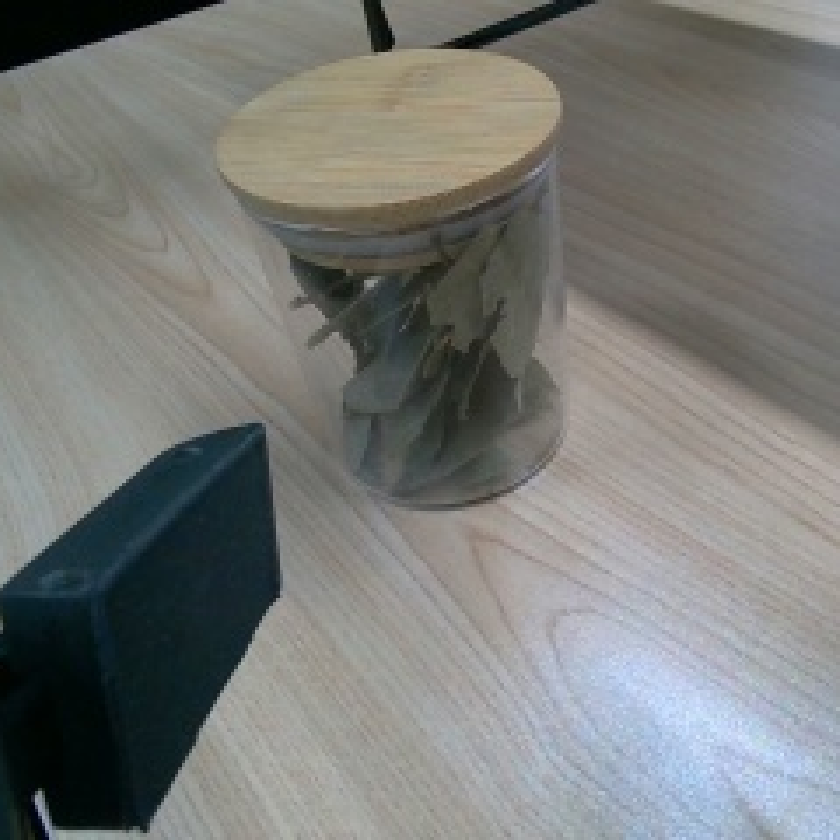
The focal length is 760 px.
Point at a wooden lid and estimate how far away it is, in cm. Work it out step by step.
Position in the image: (393, 134)
Endpoints: (223, 170), (558, 114)
Span in pixels = sqrt((558 - 223)^2 + (170 - 114)^2) = 340 px
Real span ≈ 6.2 cm
Depth = focal length * real span / span in pixels = 760 * 6.2 / 340 = 13.9 cm
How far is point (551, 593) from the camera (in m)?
0.167
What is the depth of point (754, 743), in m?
0.141
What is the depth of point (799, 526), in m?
0.174
